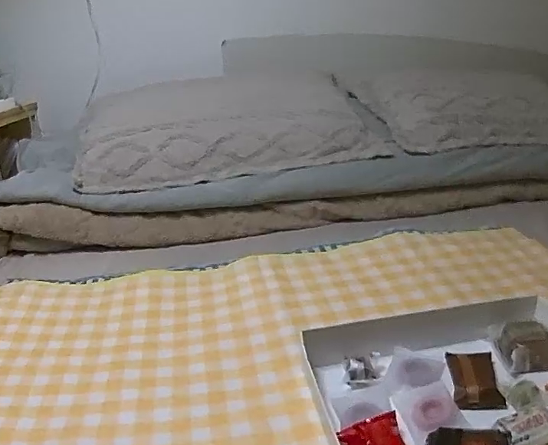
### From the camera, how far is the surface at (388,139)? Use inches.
43.6 inches.

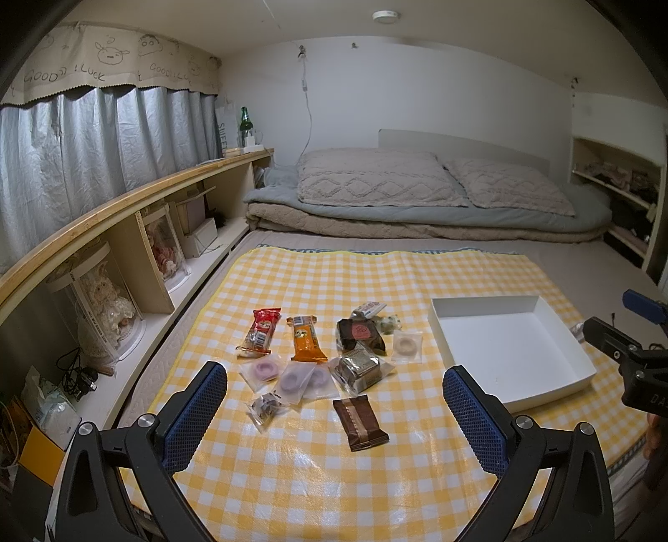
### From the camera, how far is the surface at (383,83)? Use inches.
40.1 inches.

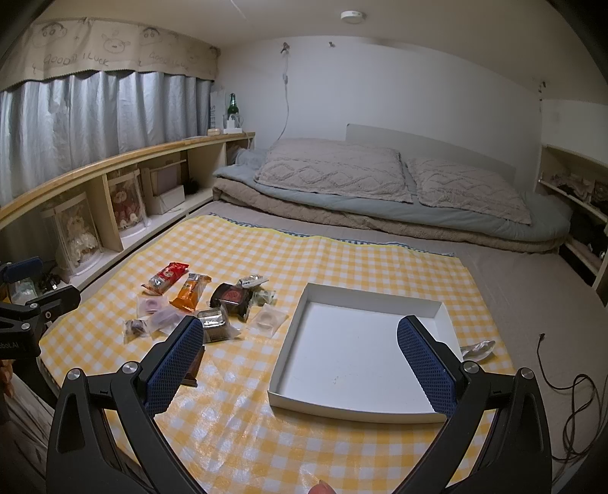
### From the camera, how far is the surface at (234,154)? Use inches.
46.1 inches.

